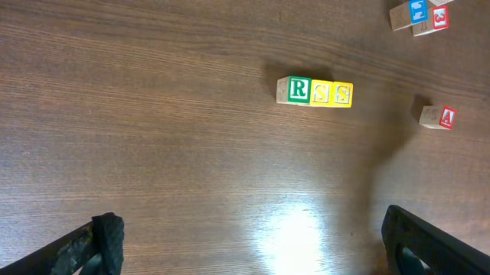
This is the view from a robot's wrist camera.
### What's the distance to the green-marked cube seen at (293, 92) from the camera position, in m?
Depth: 0.288 m.

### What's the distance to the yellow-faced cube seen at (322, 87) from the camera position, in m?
Depth: 0.299 m.

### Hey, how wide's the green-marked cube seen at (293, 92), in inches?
Approximately 1.5 in.

